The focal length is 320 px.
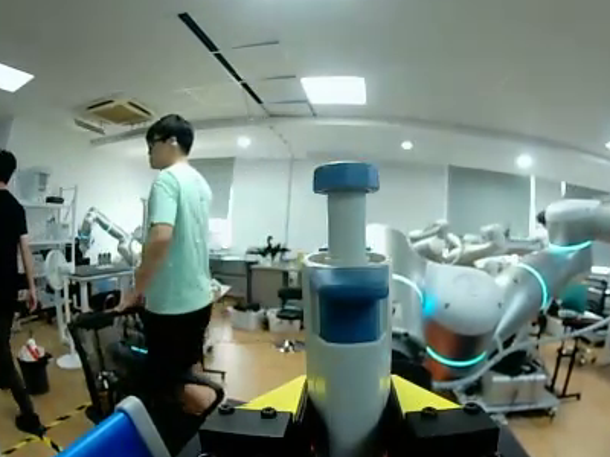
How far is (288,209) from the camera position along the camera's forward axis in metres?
5.503

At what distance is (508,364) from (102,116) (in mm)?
4968

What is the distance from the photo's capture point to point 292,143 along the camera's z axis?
473.6cm

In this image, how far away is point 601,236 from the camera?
436mm

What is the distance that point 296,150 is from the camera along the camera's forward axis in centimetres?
505.3

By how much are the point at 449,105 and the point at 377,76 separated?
37.27 inches

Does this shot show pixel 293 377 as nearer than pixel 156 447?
No

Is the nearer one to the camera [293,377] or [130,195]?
[293,377]

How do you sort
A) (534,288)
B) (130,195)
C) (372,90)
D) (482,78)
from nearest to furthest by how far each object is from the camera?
(534,288) < (482,78) < (372,90) < (130,195)

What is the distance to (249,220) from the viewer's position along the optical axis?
564.5 cm

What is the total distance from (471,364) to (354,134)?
402.2cm

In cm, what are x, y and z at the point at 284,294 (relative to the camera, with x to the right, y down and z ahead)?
(-22.7, 70.8, 342.5)

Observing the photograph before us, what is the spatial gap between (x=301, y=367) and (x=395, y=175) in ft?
11.866

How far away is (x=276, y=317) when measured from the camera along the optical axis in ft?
10.751

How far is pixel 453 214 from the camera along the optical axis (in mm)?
4998

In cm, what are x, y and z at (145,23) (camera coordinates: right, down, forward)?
(-120.1, -150.1, 179.8)

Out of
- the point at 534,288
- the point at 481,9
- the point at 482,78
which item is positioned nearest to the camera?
the point at 534,288

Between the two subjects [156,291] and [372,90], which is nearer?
[156,291]

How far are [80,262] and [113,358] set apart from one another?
8.175 feet

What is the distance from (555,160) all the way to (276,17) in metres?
4.197

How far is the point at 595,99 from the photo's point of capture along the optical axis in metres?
1.907

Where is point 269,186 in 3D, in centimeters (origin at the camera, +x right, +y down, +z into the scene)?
(-63.0, -73.3, 561.4)

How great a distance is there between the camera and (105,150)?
467.4cm
